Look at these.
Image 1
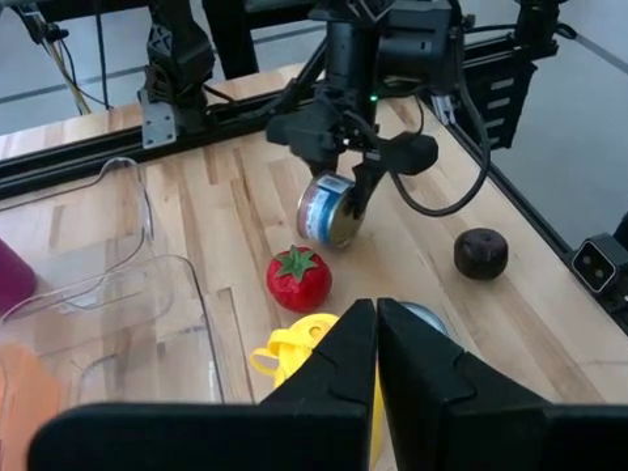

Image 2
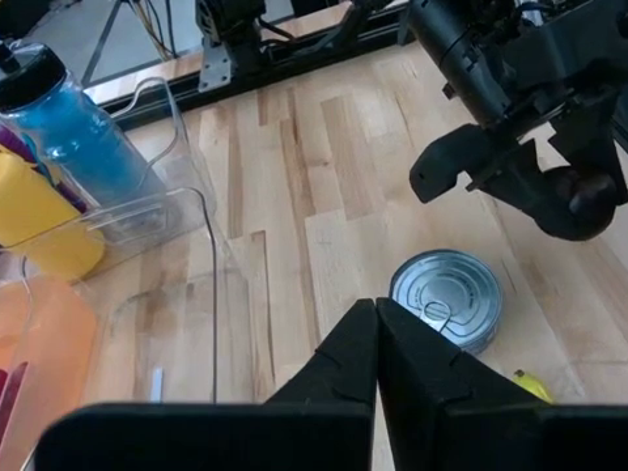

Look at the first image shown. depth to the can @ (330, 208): 45 cm.
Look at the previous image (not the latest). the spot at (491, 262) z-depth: 42 cm.
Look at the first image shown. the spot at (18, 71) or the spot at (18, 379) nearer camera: The spot at (18, 379).
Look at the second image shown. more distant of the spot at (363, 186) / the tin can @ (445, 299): The spot at (363, 186).
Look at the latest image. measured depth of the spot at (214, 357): 38 cm.
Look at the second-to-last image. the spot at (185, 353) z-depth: 44 cm.
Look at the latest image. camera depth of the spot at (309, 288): 39 cm.
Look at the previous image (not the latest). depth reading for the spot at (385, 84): 42 cm.
